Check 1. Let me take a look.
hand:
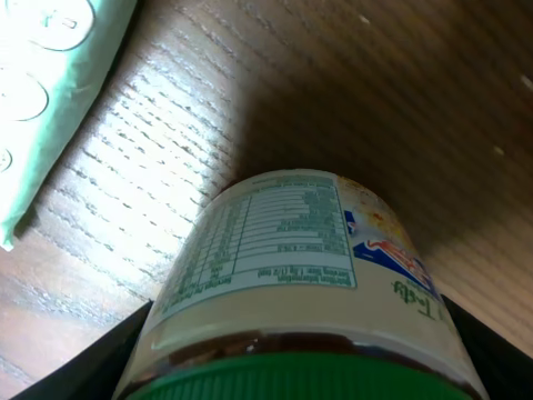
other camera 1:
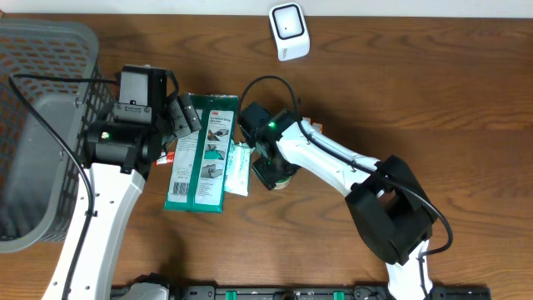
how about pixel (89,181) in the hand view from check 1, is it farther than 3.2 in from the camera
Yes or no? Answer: yes
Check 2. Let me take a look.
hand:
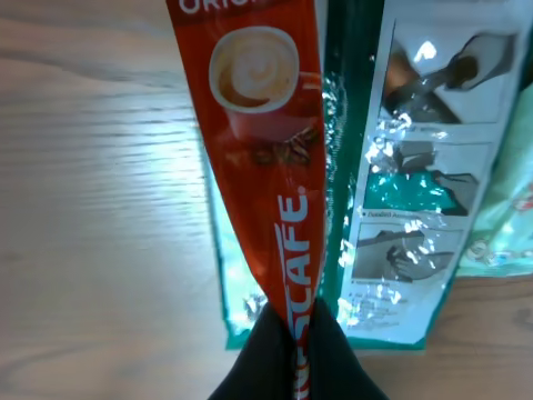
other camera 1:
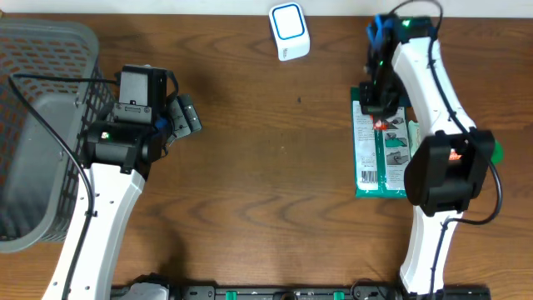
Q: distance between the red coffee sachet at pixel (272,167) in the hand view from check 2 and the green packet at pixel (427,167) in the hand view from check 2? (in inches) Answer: 4.3 in
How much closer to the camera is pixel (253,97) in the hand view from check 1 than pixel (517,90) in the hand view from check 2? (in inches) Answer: 1.8 in
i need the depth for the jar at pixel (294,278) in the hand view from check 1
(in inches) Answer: 2.4 in
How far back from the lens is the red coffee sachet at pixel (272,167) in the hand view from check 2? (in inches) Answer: 2.9 in
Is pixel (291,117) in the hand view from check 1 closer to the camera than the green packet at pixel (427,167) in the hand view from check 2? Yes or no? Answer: yes
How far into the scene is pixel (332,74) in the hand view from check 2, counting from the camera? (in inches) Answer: 5.5 in
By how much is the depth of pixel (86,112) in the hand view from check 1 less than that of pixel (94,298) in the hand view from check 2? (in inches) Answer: 5.8 in
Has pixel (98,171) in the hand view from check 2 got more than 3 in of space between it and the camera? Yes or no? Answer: yes
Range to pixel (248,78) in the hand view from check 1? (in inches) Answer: 3.5 in
